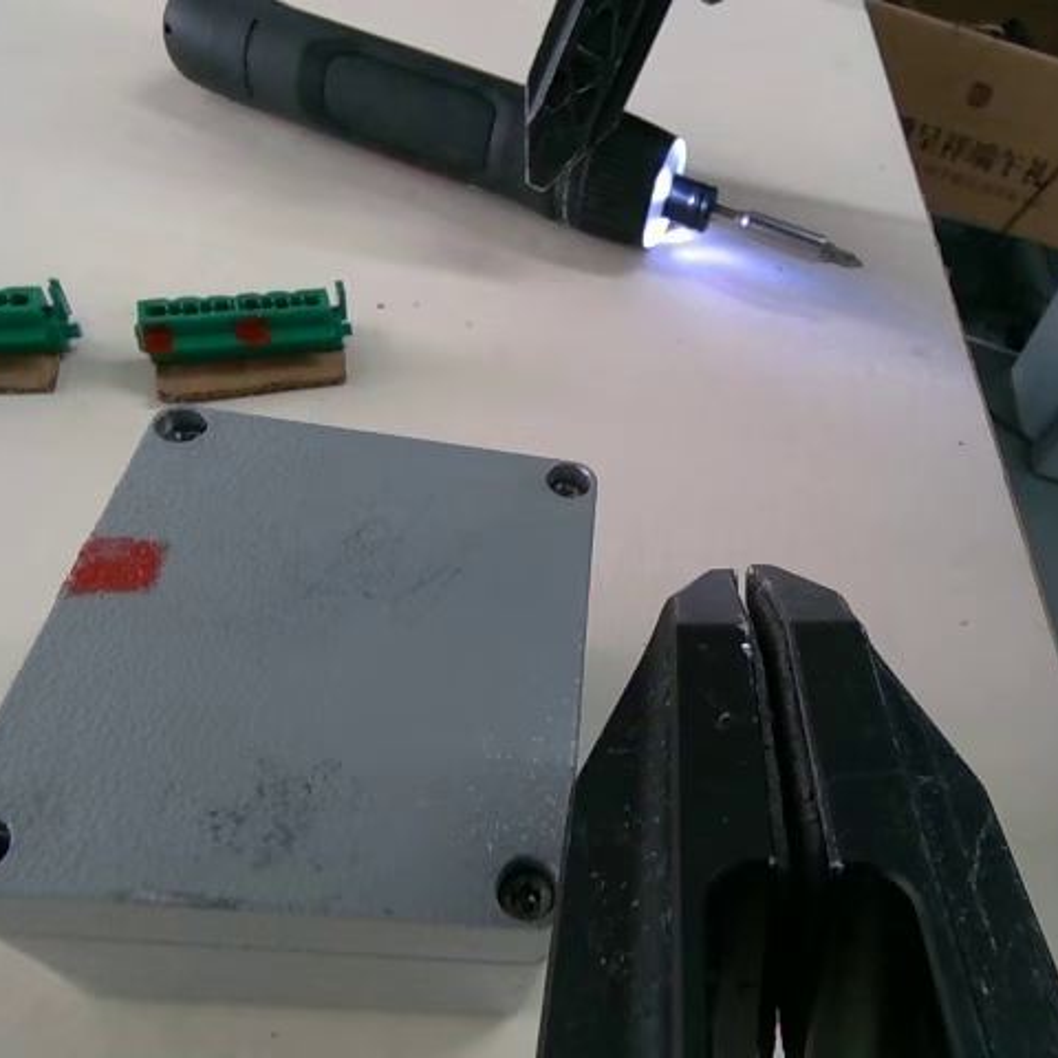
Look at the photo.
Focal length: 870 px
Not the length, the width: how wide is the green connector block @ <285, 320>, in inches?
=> The green connector block @ <285, 320>: about 0.6 in.
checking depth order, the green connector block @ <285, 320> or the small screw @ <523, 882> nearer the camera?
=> The small screw, it seems.
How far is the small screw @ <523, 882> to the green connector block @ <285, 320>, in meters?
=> It's about 0.165 m.
